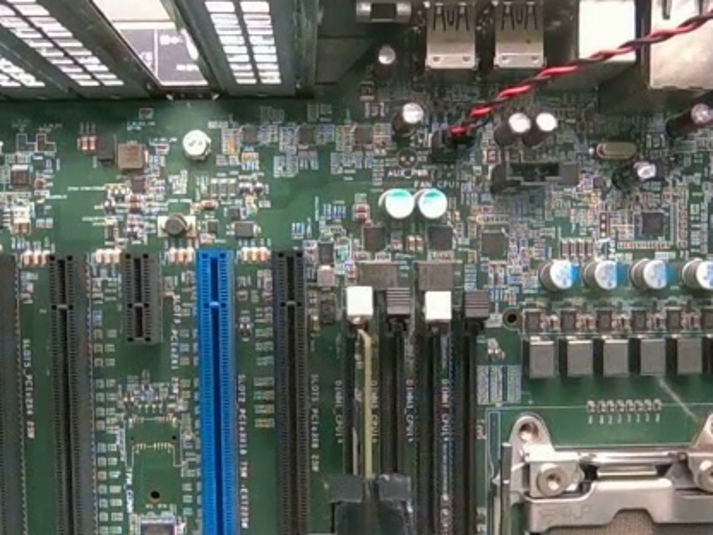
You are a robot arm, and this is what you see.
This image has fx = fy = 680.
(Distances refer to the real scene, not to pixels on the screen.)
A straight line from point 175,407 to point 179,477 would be 2.0 centimeters long.
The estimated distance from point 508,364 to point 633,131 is 7.6 centimeters.
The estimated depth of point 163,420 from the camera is 19.0 centimeters.
